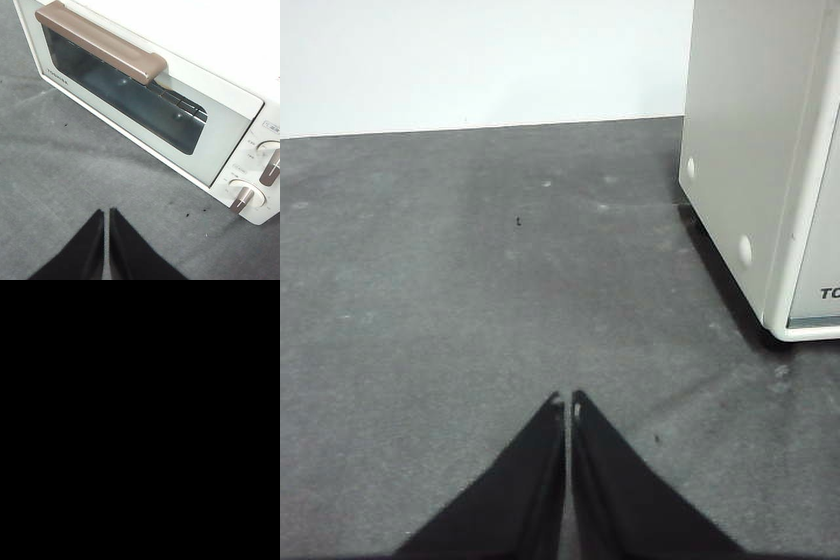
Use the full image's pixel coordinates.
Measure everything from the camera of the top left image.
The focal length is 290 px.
The handle near (x=100, y=44) is approximately 2.4 centimetres in width.
The camera's distance to the oven near (x=204, y=155) comes out to 30.9 centimetres.
From the viewpoint of this photo, the handle near (x=100, y=44) is 25.8 centimetres away.
The Euclidean distance from the handle near (x=100, y=44) to the oven near (x=204, y=155) measures 15.6 centimetres.
